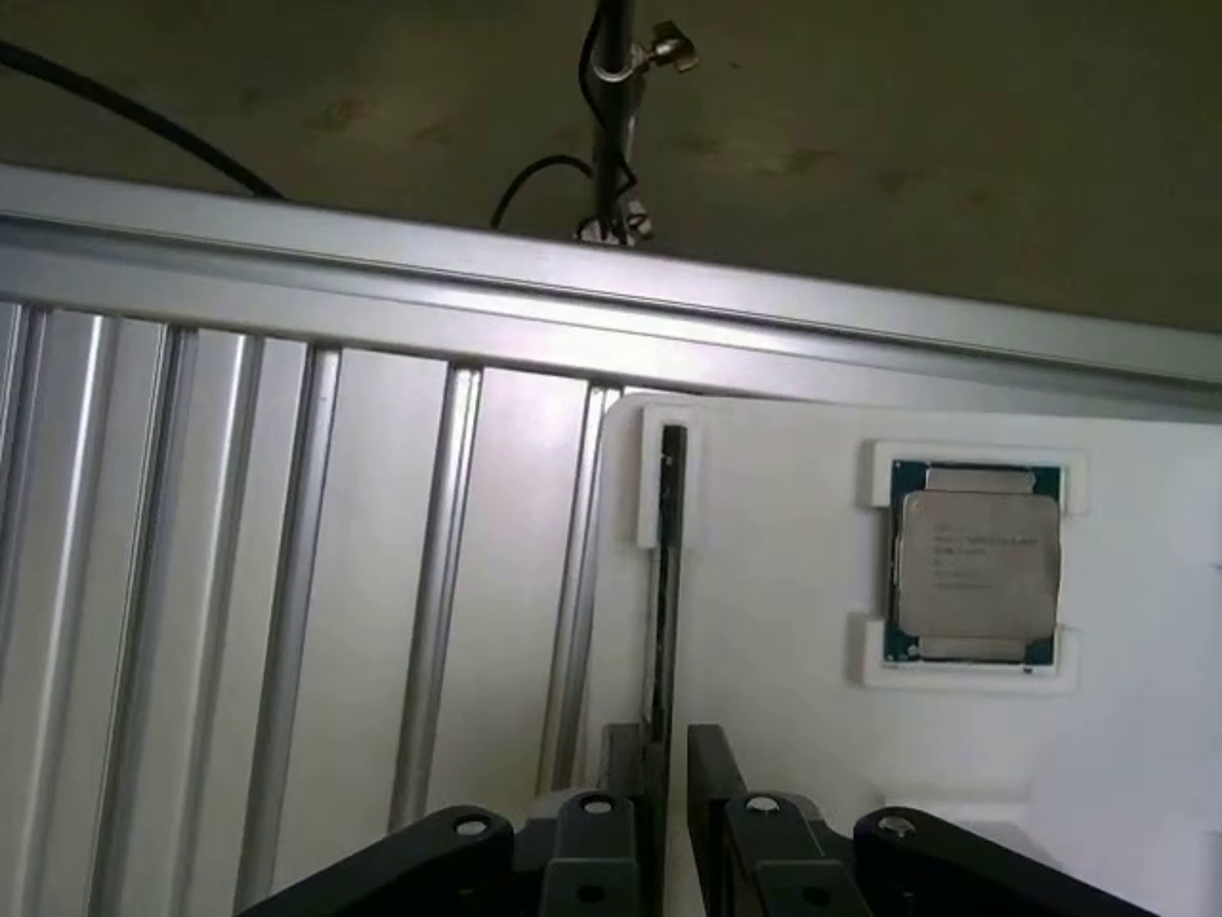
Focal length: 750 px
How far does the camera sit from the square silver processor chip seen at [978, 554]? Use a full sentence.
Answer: The camera sees the square silver processor chip seen at [978, 554] at a depth of 19.0 cm.
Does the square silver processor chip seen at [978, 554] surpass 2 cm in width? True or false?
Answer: True
